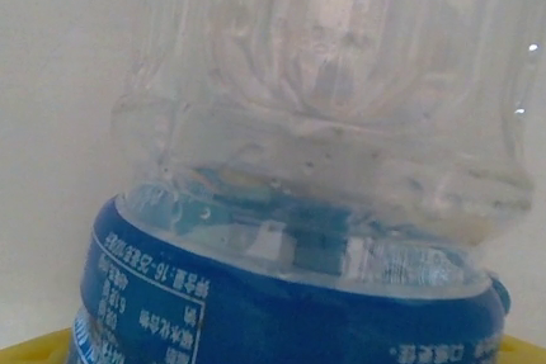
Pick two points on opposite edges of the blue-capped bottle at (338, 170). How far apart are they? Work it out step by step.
Actual span ≈ 9.5 cm
Edges: (115, 127), (527, 208)
Span in the image = √((527 - 115)² + (208 - 127)²) = 420 px
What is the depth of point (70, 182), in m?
0.112
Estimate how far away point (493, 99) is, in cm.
11.1
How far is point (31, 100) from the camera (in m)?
0.111
